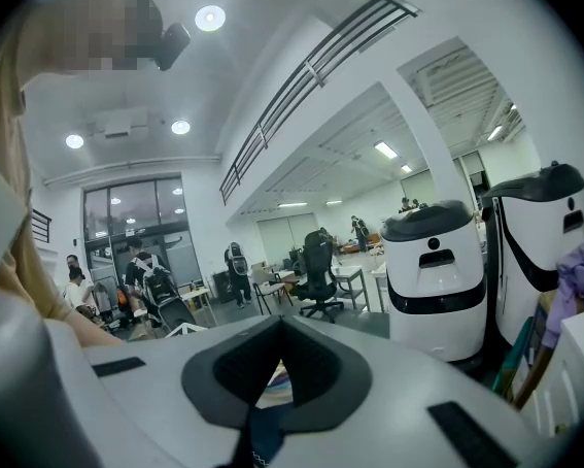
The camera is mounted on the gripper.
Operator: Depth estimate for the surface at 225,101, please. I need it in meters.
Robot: 3.39 m
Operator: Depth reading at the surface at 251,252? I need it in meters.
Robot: 5.88 m
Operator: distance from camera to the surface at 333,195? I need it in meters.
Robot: 6.01 m
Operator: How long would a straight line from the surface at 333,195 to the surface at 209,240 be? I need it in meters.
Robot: 4.94 m
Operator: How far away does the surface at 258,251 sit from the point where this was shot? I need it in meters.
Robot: 6.05 m
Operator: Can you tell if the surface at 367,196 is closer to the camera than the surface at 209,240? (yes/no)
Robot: No
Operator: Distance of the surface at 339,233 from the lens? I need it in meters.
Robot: 7.16 m
